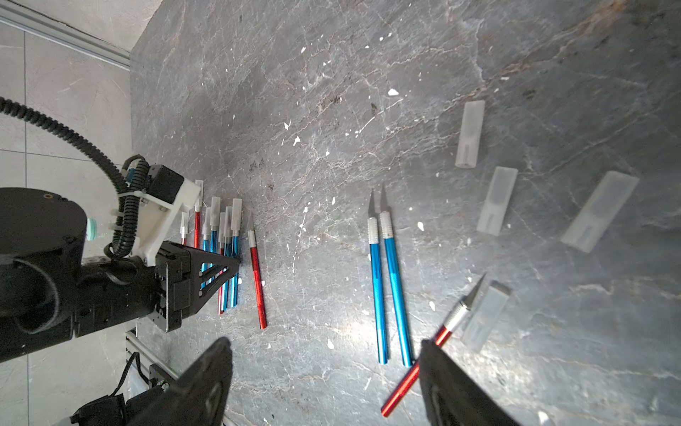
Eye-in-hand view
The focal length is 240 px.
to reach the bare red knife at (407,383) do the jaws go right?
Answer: yes
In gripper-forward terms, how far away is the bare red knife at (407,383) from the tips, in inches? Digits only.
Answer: 2
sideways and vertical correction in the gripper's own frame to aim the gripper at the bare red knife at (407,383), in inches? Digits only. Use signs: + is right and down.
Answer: (2, 4)
